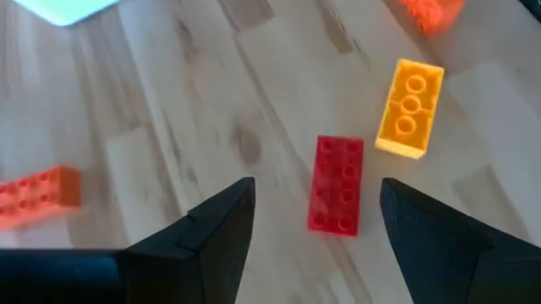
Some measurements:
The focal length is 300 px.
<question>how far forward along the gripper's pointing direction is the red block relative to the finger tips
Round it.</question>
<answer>About 3 inches</answer>
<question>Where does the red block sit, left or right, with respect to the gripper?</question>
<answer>Right</answer>
